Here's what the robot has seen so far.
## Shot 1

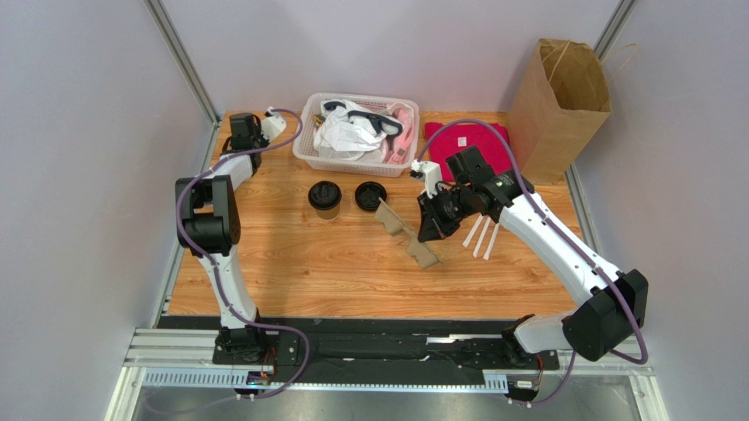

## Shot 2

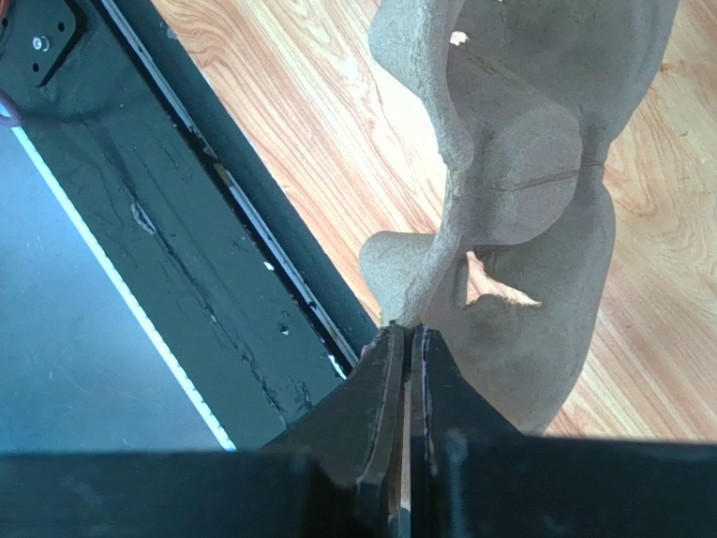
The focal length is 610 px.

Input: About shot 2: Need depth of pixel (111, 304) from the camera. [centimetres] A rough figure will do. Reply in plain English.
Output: 47 cm, roughly.
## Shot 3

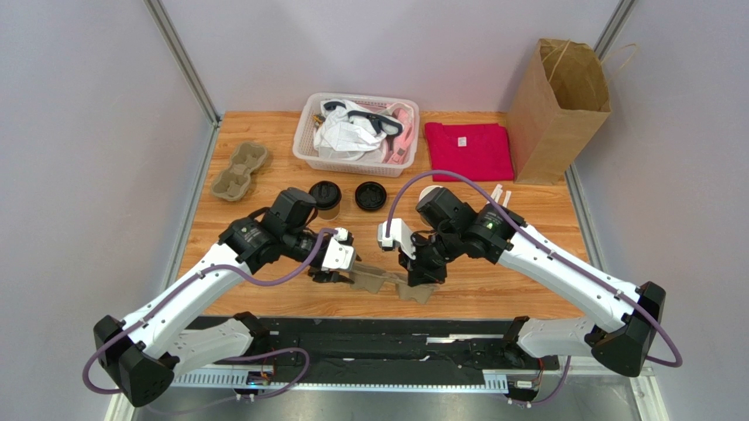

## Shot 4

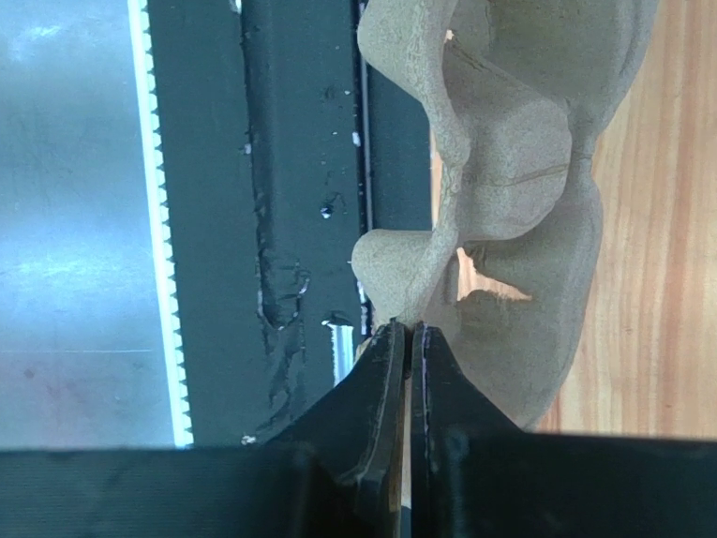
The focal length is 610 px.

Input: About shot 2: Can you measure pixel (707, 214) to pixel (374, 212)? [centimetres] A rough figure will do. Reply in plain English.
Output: Looks like 17 cm.
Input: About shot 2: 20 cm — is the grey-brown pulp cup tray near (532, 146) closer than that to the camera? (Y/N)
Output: Y.
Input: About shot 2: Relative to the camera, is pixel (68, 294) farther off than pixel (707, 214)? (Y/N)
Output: Y.
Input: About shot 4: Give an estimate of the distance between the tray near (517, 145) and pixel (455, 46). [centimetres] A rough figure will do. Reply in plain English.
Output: It comes to 3 cm.
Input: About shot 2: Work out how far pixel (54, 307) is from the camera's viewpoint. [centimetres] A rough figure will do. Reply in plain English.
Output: 51 cm, roughly.
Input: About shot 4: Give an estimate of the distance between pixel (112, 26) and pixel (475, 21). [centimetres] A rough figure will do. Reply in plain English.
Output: Somewhere around 27 cm.
